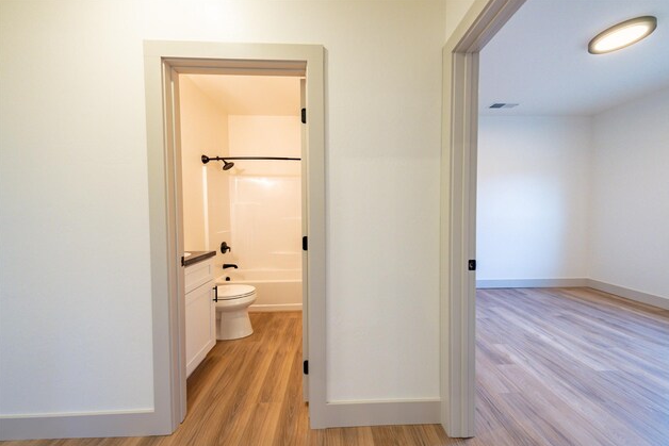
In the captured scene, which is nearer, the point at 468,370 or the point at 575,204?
the point at 468,370

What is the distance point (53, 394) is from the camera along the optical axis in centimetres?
135

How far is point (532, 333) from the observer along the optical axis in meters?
2.44

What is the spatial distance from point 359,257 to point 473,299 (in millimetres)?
619

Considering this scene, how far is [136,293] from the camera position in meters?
1.35

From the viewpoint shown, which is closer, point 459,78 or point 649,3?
point 459,78

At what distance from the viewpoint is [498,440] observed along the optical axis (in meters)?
1.30

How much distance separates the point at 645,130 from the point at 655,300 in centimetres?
211

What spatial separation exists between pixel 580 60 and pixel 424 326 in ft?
9.25

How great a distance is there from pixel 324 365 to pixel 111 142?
161 centimetres

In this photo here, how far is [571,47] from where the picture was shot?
82.4 inches

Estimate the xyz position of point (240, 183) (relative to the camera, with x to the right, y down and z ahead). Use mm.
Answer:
(-1257, -530, 3433)

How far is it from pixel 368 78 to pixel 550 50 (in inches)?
76.7

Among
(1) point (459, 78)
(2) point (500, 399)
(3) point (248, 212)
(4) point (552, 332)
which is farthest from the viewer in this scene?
(3) point (248, 212)

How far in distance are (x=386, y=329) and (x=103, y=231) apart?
1.57 m

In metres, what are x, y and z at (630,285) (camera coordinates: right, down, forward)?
(3.90, 0.83, 3.32)

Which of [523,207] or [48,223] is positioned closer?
[48,223]

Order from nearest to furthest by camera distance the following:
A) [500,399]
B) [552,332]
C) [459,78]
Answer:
[459,78] < [500,399] < [552,332]

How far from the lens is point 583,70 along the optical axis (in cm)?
248

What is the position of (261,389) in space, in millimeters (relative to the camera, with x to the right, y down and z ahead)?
(-483, 1109, 1714)

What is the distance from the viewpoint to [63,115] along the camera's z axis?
129cm

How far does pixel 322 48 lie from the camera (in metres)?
1.32

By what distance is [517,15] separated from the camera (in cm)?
175
